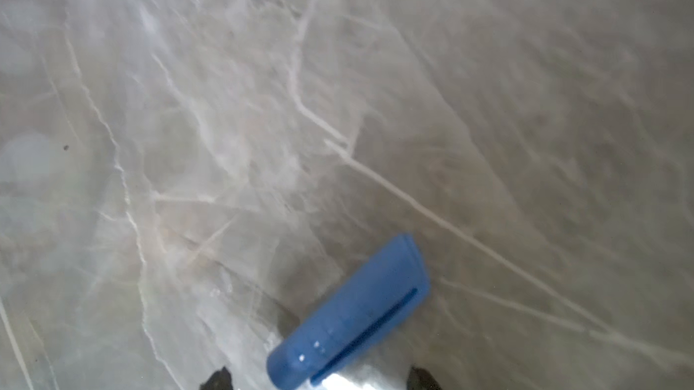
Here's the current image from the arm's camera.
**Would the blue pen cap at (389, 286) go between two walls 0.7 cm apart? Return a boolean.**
False

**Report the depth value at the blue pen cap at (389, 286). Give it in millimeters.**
92 mm

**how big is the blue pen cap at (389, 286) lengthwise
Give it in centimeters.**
6 cm

